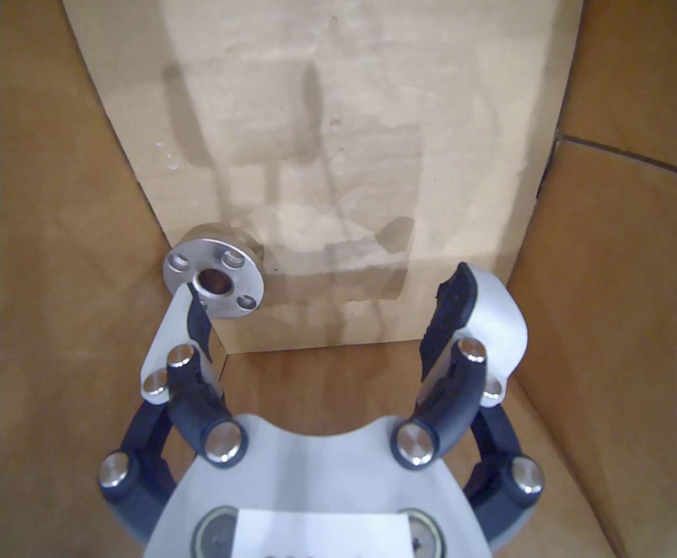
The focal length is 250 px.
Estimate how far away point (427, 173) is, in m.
0.129
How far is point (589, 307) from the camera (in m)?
0.112
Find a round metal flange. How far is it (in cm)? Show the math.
Position in the image: (222, 266)
Endpoints: (176, 245), (262, 298)
Size in pixels = sqrt((262 - 176)^2 + (298 - 245)^2) = 101 px
True size ≈ 5.2 cm
Distance from the camera = focal length * true size / size in pixels = 250 * 5.2 / 101 = 12.9 cm
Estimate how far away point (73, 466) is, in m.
0.082
